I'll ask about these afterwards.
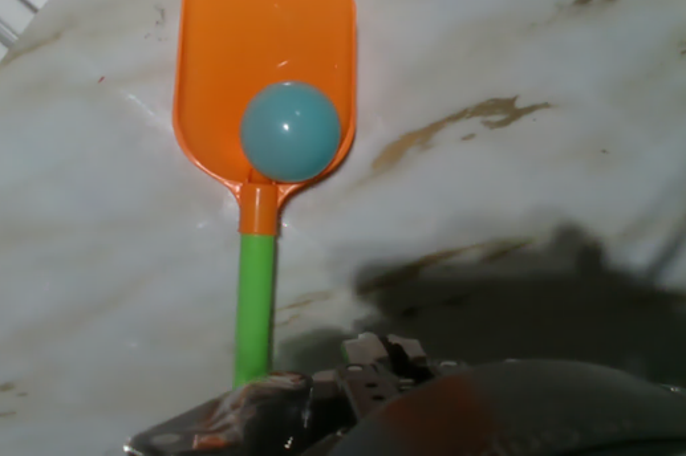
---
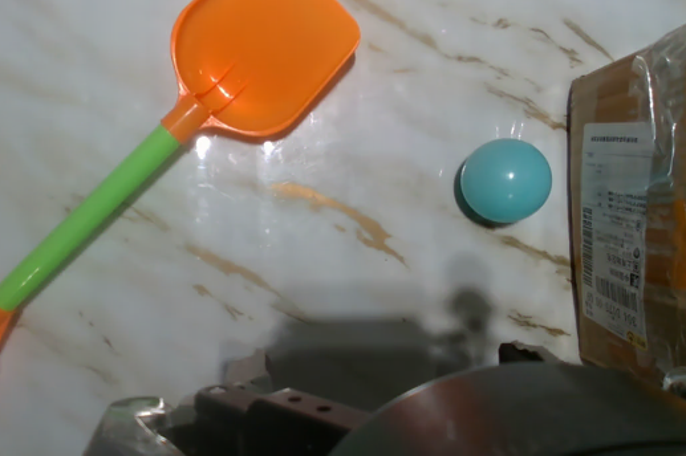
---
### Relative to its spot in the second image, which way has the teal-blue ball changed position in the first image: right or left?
left

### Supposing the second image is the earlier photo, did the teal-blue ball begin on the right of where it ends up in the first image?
yes

